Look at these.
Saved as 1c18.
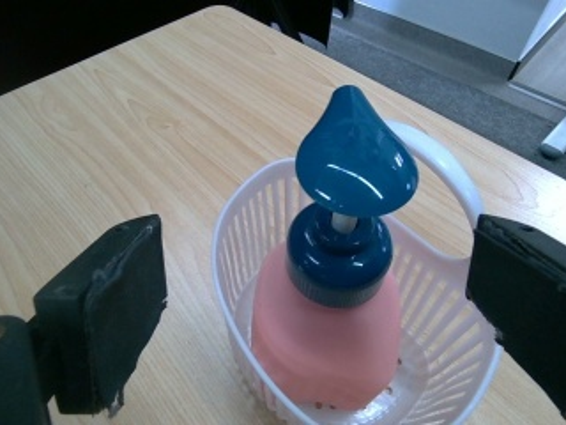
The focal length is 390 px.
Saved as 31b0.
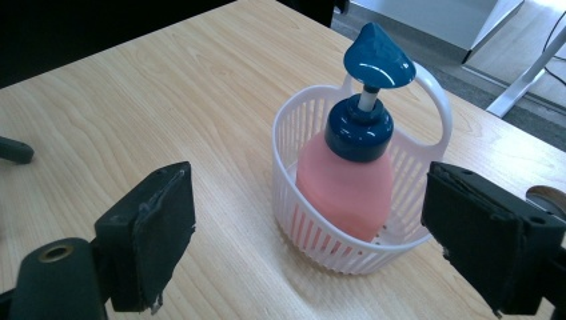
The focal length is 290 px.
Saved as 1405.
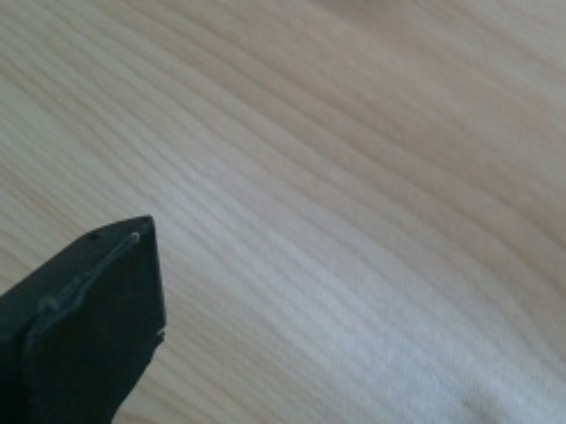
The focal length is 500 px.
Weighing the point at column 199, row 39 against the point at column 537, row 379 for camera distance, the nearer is the point at column 537, row 379.
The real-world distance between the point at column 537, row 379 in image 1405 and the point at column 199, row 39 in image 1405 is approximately 7 in.
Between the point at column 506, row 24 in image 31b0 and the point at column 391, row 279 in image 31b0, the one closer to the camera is the point at column 391, row 279 in image 31b0.
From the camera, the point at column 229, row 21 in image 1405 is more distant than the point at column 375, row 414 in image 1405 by 4 in.
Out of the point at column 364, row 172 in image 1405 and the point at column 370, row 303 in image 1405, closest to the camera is the point at column 370, row 303 in image 1405.
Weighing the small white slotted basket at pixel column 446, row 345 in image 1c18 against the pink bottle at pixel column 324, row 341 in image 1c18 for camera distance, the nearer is the pink bottle.
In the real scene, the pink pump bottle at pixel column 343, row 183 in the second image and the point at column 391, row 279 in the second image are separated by 5 in, point to point.
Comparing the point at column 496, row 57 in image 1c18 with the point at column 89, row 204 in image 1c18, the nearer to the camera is the point at column 89, row 204 in image 1c18.
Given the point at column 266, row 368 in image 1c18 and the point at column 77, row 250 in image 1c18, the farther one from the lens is the point at column 77, row 250 in image 1c18.
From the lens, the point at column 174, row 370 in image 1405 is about 6 in away.
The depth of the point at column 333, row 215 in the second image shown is 7 in.
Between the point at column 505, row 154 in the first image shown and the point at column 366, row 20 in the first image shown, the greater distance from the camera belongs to the point at column 366, row 20 in the first image shown.
